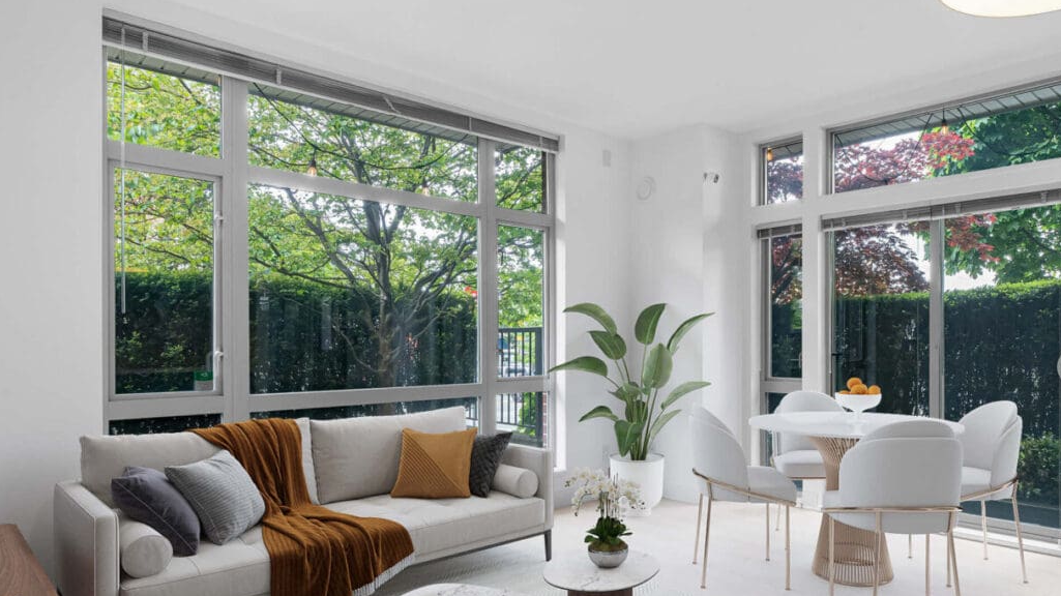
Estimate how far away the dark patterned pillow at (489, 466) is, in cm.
386.5
